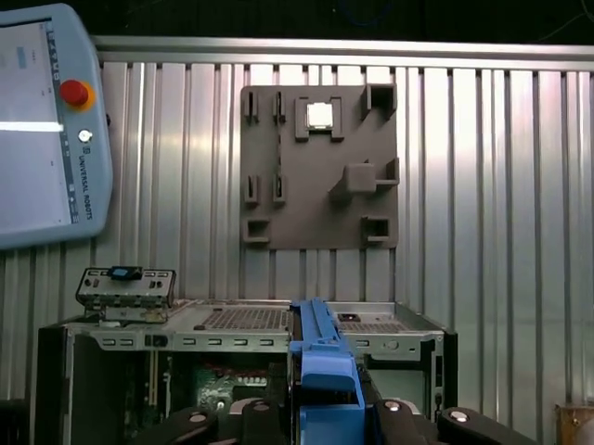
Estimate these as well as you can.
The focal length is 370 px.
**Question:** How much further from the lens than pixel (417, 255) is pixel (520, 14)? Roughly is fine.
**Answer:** That's about 87 cm.

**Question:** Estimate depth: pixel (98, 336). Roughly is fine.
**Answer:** Around 31 cm.

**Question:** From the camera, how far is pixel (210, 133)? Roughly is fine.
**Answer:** Its depth is about 49 cm.

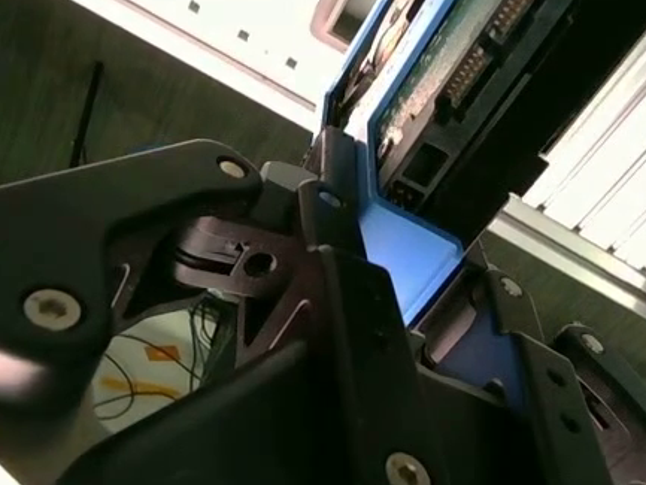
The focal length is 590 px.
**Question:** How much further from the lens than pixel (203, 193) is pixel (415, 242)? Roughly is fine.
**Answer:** That's about 3 cm.

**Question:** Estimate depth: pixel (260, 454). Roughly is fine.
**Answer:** Around 7 cm.

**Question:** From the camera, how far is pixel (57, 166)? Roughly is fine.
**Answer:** Its depth is about 145 cm.

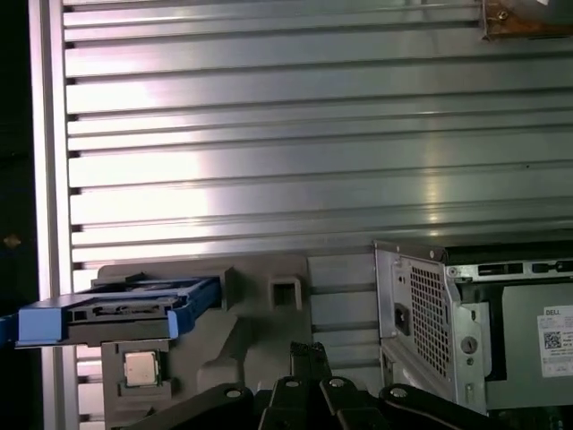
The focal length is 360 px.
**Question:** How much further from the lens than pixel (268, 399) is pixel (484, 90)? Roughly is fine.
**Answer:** That's about 27 cm.

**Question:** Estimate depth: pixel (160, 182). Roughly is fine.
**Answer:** Around 37 cm.

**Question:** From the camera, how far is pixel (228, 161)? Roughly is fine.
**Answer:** Its depth is about 37 cm.

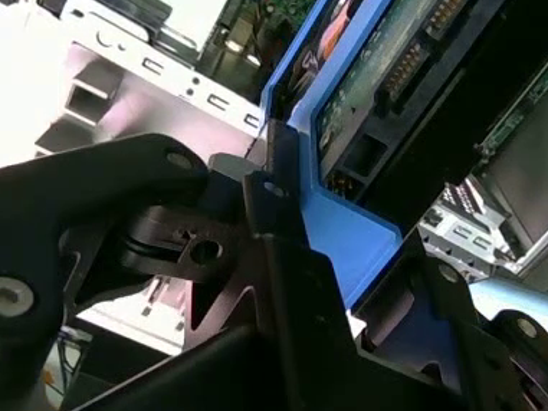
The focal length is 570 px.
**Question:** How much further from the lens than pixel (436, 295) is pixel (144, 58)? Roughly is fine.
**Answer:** That's about 18 cm.

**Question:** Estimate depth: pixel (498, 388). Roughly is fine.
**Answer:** Around 9 cm.

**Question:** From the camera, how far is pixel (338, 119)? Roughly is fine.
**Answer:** Its depth is about 14 cm.

